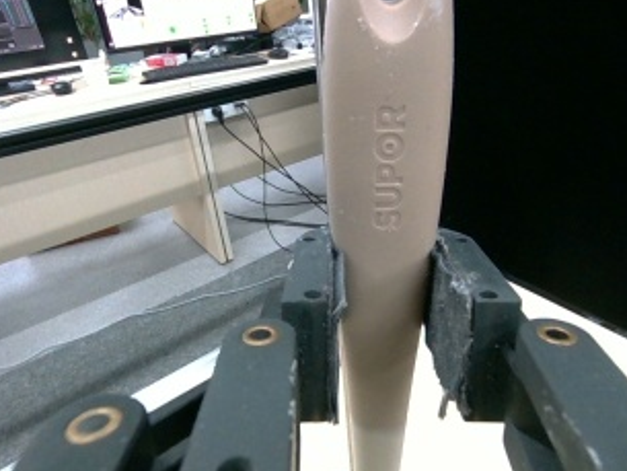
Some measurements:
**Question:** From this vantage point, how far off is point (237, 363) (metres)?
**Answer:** The depth is 0.065 metres.

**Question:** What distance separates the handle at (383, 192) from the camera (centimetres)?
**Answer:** It's about 8.7 centimetres away.

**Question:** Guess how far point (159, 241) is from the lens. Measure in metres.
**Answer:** 2.089 metres from the camera.

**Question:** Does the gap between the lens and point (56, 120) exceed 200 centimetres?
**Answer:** no

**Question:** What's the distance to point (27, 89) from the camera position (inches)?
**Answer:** It's about 62.6 inches away.

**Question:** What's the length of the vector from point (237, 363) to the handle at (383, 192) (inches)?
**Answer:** roughly 1.7 inches

